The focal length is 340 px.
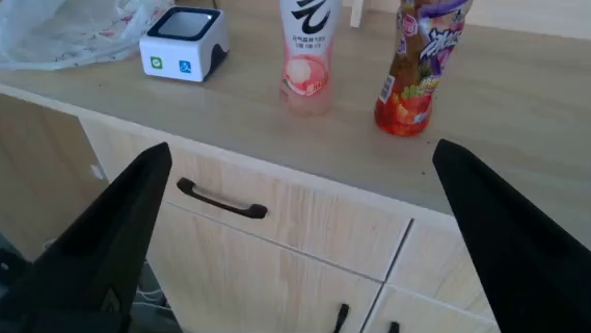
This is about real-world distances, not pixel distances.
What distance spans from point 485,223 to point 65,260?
4.08 inches

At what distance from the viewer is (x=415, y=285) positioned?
44.0 centimetres

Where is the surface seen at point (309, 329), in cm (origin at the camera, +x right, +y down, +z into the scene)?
(2.7, 32.7, 68.8)

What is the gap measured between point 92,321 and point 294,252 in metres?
0.443

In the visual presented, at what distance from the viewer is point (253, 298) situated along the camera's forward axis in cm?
68.9

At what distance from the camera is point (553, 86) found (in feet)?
1.655

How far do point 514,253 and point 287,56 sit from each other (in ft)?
1.117

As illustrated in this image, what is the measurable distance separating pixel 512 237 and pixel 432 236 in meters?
0.302

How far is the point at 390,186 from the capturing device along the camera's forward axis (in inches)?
14.32

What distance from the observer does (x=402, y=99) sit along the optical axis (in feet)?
1.252

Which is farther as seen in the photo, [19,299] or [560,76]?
[560,76]

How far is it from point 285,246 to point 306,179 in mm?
153

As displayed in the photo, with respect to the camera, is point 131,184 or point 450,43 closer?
point 131,184

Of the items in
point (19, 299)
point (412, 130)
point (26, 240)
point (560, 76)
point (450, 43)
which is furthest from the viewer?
point (26, 240)

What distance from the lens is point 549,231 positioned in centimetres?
8.3

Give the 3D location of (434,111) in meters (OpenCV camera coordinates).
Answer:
(0.183, -0.072, 0.456)

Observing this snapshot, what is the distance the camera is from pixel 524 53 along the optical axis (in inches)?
22.42

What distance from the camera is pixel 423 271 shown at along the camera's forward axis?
41.3 centimetres

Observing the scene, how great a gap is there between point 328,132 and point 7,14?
0.575 metres

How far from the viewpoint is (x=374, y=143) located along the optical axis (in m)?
0.410

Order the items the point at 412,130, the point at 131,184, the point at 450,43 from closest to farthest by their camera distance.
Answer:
the point at 131,184 < the point at 450,43 < the point at 412,130

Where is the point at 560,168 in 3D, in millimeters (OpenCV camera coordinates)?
(294, 2, 392)
